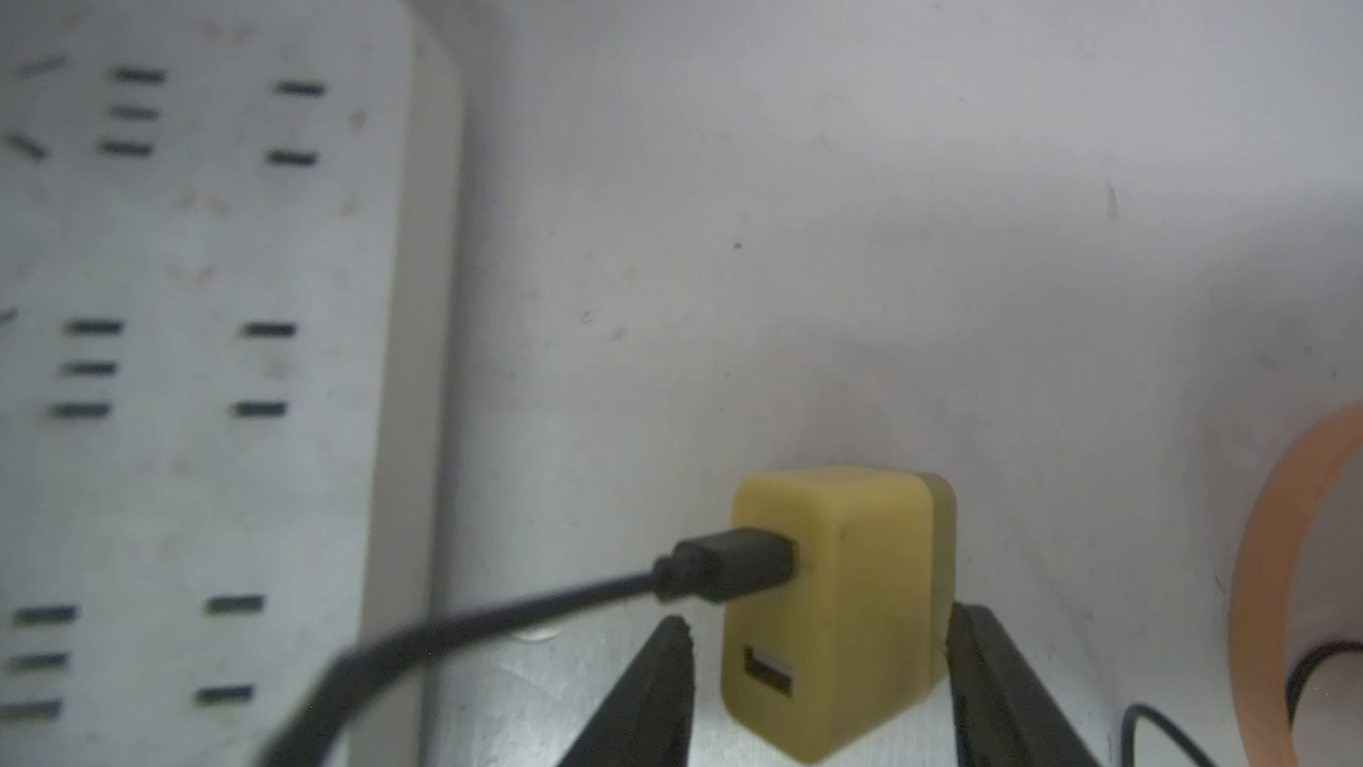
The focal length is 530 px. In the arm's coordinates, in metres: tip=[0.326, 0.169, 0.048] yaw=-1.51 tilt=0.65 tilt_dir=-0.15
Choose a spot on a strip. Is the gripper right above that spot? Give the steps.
Strip: at (190, 326)
Going straight down, the gripper lands at: (787, 625)
Gap right in the image ~ -0.102 m
Gap up in the image ~ 0.048 m
Image right, in the arm's axes = (cos(yaw), sin(yaw)) = (cos(-1.51), sin(-1.51)) = (0.061, -0.998)
Image up, in the arm's axes = (-sin(yaw), cos(yaw)) = (0.998, 0.061)
Move = gap right * image right + gap up * image up = -0.102 * (0.061, -0.998) + 0.048 * (0.998, 0.061) = (0.042, 0.105) m
New position = tip + move = (0.326, 0.169) + (0.042, 0.105) = (0.368, 0.274) m
Length of the move = sqrt(0.042**2 + 0.105**2) = 0.113 m
Lined up (within 0.02 m)? 0.113 >= 0.02, so no
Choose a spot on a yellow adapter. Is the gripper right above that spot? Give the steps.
Yellow adapter: at (840, 572)
Going straight down, the gripper lands at: (787, 625)
Gap right in the image ~ 0.009 m
Gap up in the image ~ 0.009 m
Image right, in the arm's axes = (cos(yaw), sin(yaw)) = (cos(-1.51), sin(-1.51)) = (0.061, -0.998)
Image up, in the arm's axes = (-sin(yaw), cos(yaw)) = (0.998, 0.061)
Move = gap right * image right + gap up * image up = 0.009 * (0.061, -0.998) + 0.009 * (0.998, 0.061) = (0.010, -0.008) m
New position = tip + move = (0.326, 0.169) + (0.010, -0.008) = (0.336, 0.161) m
Length of the move = sqrt(0.010**2 + (-0.008)**2) = 0.013 m
Lined up (within 0.02 m)? 0.013 < 0.02, so yes
